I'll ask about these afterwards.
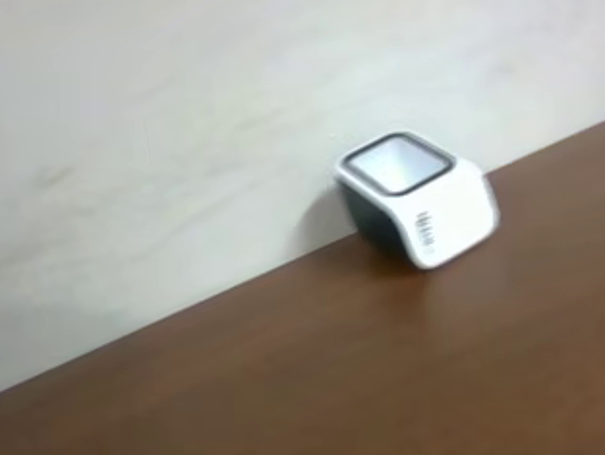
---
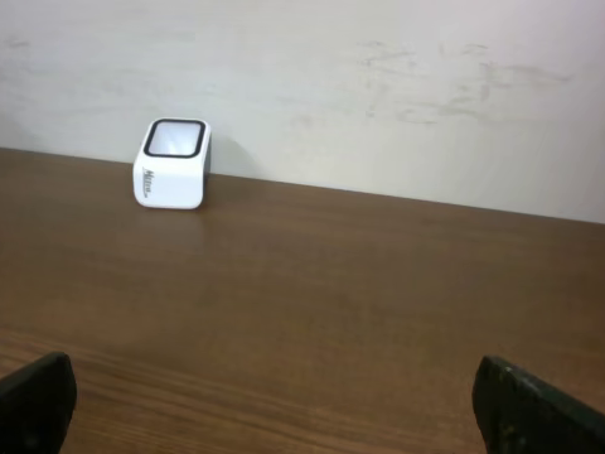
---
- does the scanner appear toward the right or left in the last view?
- Left
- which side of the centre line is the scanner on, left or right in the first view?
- Right
